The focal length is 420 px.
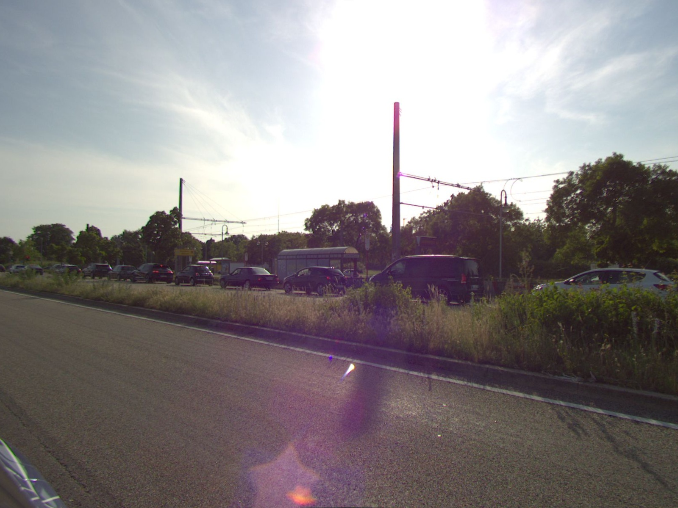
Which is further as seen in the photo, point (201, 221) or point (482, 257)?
point (201, 221)

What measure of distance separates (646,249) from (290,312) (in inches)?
1081

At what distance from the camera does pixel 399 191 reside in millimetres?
25049

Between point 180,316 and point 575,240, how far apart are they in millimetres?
31486

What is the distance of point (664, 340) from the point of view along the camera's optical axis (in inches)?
195

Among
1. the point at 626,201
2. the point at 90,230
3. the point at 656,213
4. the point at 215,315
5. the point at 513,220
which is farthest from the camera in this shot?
the point at 90,230

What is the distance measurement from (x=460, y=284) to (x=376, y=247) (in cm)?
3454

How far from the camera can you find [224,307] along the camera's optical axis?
32.7 ft

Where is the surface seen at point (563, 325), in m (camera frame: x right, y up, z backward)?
(2.92, -0.90, -5.40)

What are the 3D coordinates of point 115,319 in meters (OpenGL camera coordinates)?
(-5.78, -1.66, -11.15)

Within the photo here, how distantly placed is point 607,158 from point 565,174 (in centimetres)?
365

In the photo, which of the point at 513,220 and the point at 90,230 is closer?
the point at 513,220

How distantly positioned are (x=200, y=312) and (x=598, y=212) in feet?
88.5

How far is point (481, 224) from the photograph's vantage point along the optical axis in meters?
36.1

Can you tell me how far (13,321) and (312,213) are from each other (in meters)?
41.8

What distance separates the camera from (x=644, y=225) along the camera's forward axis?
25233mm

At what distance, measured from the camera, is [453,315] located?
24.6 feet

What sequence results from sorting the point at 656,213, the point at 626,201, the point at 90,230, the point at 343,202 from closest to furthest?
the point at 656,213, the point at 626,201, the point at 343,202, the point at 90,230

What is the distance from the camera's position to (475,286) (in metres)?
16.4

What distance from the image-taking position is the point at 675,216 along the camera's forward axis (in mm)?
26069

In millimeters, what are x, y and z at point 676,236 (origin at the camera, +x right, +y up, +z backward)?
(21974, 1099, -26824)

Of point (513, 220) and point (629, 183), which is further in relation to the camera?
point (513, 220)

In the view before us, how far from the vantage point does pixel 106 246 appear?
234 ft
